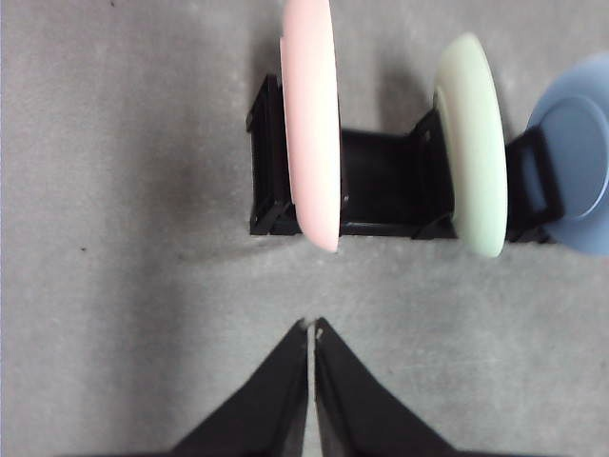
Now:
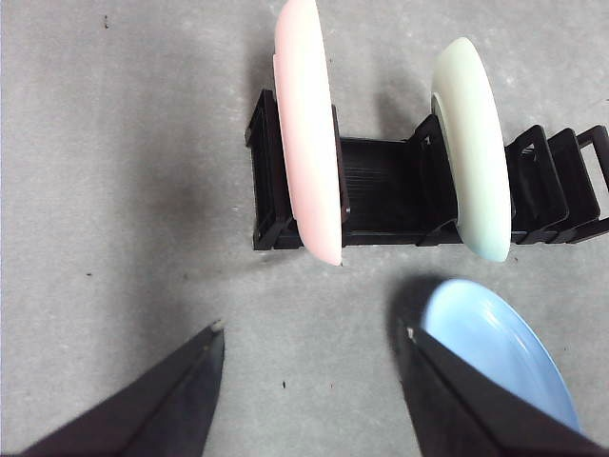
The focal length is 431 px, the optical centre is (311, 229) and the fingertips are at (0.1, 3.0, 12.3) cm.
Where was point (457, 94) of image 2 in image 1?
[460, 92]
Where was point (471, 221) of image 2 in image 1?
[467, 217]
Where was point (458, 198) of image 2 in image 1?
[455, 194]
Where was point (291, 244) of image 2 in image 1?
[288, 230]
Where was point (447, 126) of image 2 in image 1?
[448, 123]
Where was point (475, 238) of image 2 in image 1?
[470, 235]
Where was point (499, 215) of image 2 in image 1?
[494, 213]
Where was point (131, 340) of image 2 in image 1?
[124, 317]
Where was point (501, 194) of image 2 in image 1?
[499, 193]
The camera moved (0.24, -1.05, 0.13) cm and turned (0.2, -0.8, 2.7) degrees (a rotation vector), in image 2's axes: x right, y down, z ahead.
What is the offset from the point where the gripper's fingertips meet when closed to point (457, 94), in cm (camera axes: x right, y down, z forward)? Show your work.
Same point in image 1: (460, 92)
Lens distortion: small
Without the rotation = (460, 92) rotated by (-0.2, 0.8, -2.7) degrees = (460, 86)
Disparity in y = 86 - 94 = -8 px, too small to triangulate
Depth ≈ 31.9 cm
Right of the camera = (x - centre x) × depth / focal length = (457 - 311) × 31.9 / 431 = 10.8 cm
Down from the camera = (y - centre y) × depth / focal length = (94 - 229) × 31.9 / 431 = -10.0 cm
From the fingertips = (right, down, depth) - fingertips = (10.8, -10.0, 31.9) - (0.1, 3.0, 12.3) = (10.7, -13.0, 19.6) cm
Between the fingers? no
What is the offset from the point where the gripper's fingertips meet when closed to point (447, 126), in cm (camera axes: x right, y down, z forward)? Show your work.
Same point in image 1: (448, 123)
Lens distortion: small
Without the rotation = (448, 123) rotated by (-0.2, 0.8, -2.7) degrees = (449, 118)
Disparity in y = 118 - 126 = -8 px, too small to triangulate
Depth ≈ 34.1 cm
Right of the camera = (x - centre x) × depth / focal length = (447 - 311) × 34.1 / 431 = 10.8 cm
Down from the camera = (y - centre y) × depth / focal length = (126 - 229) × 34.1 / 431 = -8.1 cm
From the fingertips = (right, down, depth) - fingertips = (10.8, -8.1, 34.1) - (0.1, 3.0, 12.3) = (10.7, -11.1, 21.8) cm
Between the fingers? no
